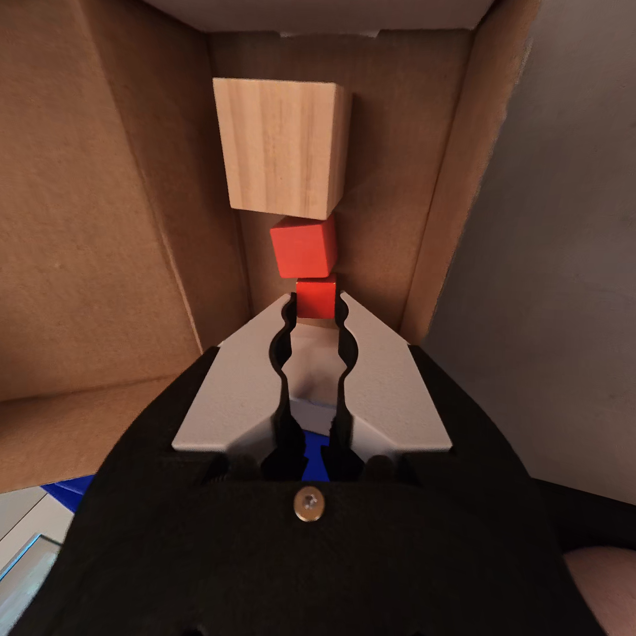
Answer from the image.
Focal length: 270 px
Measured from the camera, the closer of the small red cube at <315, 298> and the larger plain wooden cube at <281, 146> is the larger plain wooden cube.
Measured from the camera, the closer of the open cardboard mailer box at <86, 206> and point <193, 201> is the open cardboard mailer box at <86, 206>.
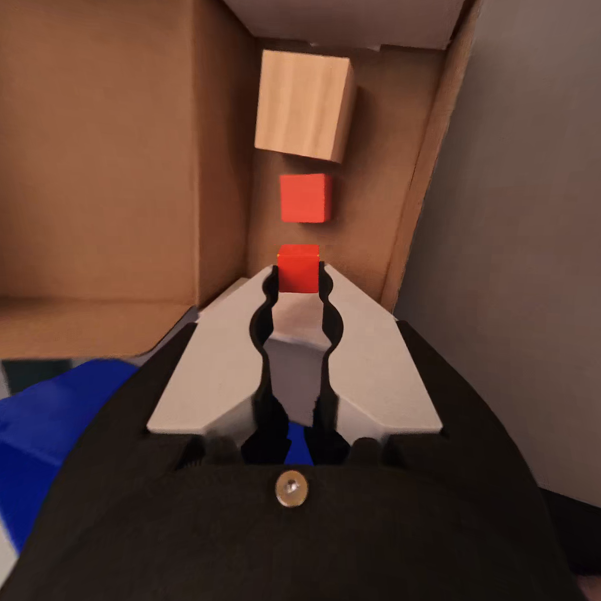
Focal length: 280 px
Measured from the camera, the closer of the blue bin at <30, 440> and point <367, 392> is point <367, 392>.
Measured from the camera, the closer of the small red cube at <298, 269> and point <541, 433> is the small red cube at <298, 269>.
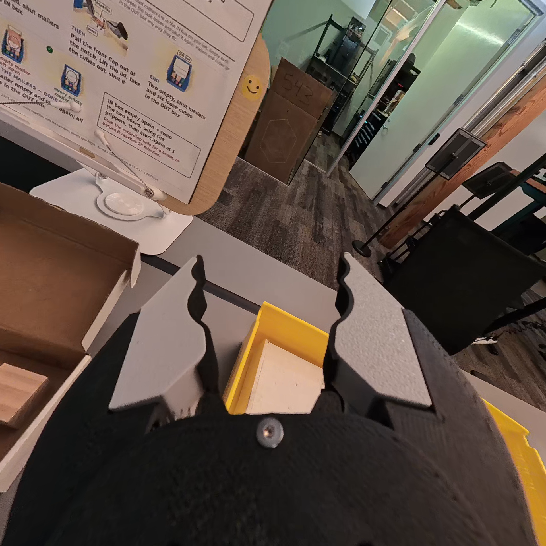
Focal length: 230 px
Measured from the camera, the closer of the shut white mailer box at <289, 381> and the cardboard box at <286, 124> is the shut white mailer box.
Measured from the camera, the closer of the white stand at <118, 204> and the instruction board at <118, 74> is the instruction board.
